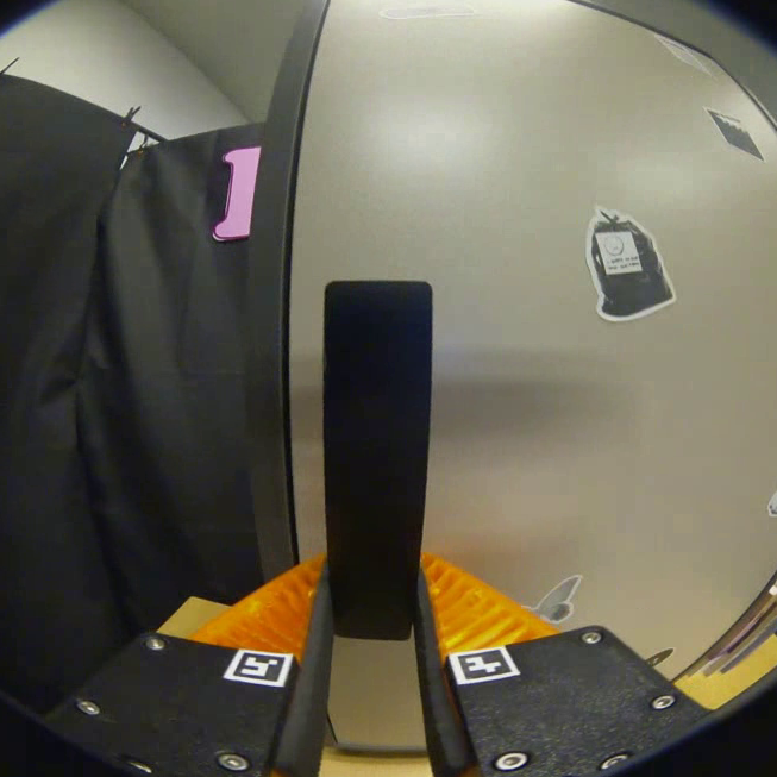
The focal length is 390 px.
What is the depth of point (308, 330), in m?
0.146
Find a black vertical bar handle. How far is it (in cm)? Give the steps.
Location: (376, 349)
Endpoints: (325, 459), (426, 460)
Apparent span = sqrt((426 - 325)^2 + (460 - 459)^2) = 101 px
True span: about 2.7 cm
Distance = focal length * true span / apparent span = 390 * 2.7 / 101 = 10.4 cm
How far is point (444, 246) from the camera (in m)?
0.143
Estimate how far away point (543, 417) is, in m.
0.145
